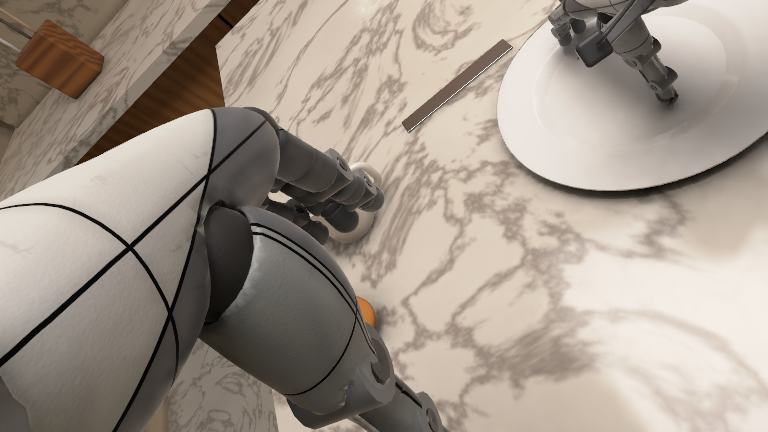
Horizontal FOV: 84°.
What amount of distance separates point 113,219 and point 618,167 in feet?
1.442

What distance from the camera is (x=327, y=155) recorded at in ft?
0.576

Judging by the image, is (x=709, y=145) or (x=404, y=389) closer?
(x=404, y=389)

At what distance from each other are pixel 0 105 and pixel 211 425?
1926 mm

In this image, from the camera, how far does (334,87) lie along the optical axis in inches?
30.66

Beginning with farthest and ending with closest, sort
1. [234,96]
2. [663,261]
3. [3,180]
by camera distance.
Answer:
[3,180], [234,96], [663,261]

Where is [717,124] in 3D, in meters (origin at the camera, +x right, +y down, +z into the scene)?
(0.296, -0.081, 0.378)

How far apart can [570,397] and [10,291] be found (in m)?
0.403

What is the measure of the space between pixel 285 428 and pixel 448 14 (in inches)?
25.32

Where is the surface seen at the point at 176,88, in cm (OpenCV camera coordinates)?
(-76.2, -46.8, 156.6)

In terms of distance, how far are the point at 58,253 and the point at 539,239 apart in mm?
435

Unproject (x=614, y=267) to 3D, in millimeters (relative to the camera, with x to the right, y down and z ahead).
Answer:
(210, 47, 389)

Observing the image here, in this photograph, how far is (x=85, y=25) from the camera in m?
2.049

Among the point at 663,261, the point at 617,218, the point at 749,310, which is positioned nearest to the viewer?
the point at 749,310

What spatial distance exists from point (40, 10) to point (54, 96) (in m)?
0.380

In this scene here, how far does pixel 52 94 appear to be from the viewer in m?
2.119

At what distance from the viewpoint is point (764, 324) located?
316mm

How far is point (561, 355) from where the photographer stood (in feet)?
1.257

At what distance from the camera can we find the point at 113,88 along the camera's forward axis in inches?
59.16

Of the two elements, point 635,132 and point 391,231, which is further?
point 391,231

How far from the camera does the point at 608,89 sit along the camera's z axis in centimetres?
46.2

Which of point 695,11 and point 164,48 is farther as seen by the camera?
point 164,48

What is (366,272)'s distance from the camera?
1.810 feet
